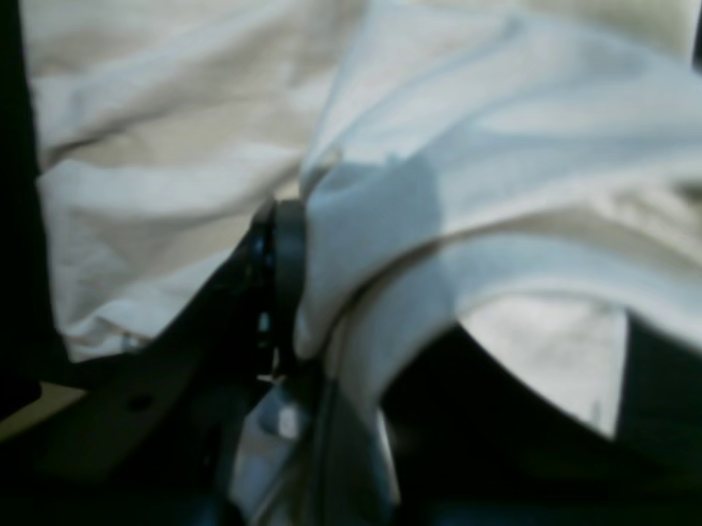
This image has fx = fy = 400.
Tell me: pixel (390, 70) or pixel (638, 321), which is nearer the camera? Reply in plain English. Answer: In the depth comparison of pixel (390, 70) and pixel (638, 321), the closer one is pixel (390, 70).
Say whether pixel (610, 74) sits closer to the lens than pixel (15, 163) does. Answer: yes
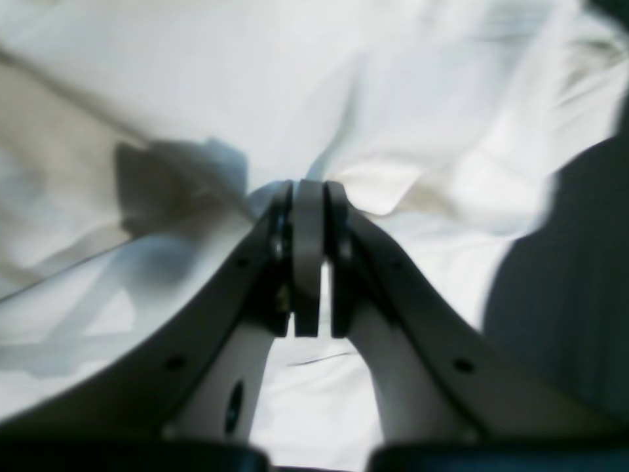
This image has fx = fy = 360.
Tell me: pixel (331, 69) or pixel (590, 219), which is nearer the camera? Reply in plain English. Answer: In the depth comparison of pixel (331, 69) and pixel (590, 219), the closer one is pixel (331, 69).
